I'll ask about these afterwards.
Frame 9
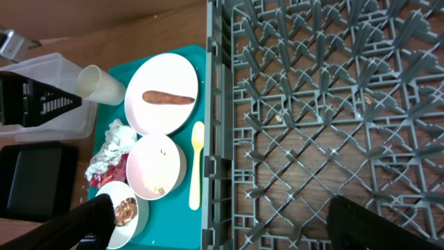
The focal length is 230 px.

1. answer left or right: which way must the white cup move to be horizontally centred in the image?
right
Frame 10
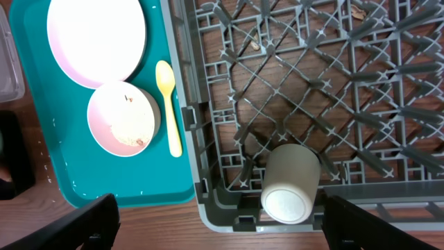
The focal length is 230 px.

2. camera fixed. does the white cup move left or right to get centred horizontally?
left
